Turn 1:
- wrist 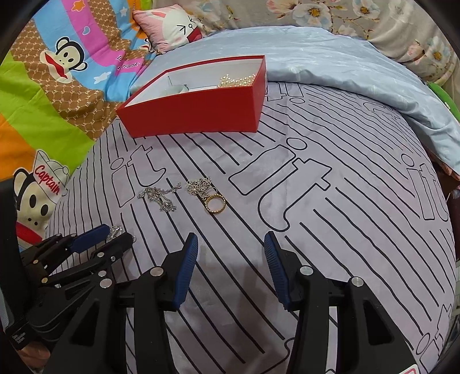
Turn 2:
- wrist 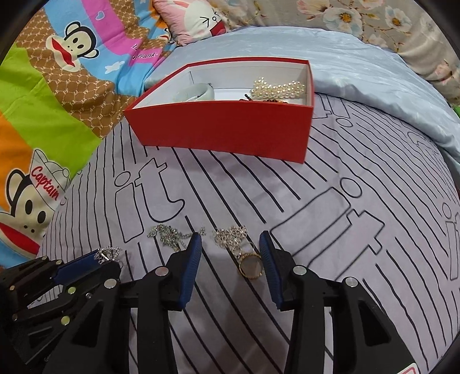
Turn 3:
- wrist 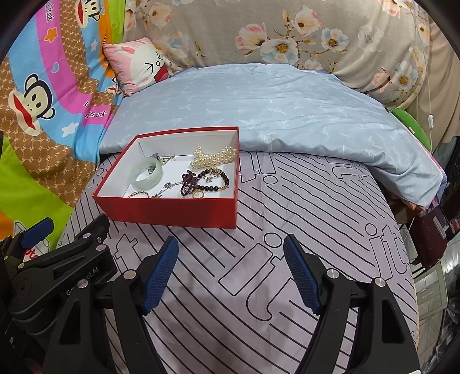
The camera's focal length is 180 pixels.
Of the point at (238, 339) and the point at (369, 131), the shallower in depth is the point at (238, 339).
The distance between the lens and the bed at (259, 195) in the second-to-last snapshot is 158 millimetres.
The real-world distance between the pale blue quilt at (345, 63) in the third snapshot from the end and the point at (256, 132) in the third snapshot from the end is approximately 382 millimetres.
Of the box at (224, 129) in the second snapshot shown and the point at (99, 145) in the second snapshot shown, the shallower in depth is the box at (224, 129) in the second snapshot shown.
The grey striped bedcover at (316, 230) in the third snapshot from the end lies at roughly 140 millimetres from the camera.
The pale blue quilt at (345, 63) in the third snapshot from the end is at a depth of 298 millimetres.
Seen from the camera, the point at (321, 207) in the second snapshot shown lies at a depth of 141 millimetres.
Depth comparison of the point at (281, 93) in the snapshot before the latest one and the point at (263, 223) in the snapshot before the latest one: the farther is the point at (281, 93) in the snapshot before the latest one.
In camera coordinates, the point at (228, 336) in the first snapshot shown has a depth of 105 millimetres.
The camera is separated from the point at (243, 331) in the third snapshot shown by 159 millimetres.
